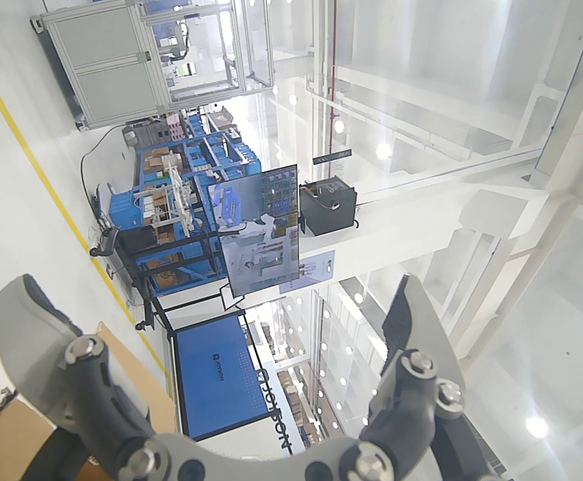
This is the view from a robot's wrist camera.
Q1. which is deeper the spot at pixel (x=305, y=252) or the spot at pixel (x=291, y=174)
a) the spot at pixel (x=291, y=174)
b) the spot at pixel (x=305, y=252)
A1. b

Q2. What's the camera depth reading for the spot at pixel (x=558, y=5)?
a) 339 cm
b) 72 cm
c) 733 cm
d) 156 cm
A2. a

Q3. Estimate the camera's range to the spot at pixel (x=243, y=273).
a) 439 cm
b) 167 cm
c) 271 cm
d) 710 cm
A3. c

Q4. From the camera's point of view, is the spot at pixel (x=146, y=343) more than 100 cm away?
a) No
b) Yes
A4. b

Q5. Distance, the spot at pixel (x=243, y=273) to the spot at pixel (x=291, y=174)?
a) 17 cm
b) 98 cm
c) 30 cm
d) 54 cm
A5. b

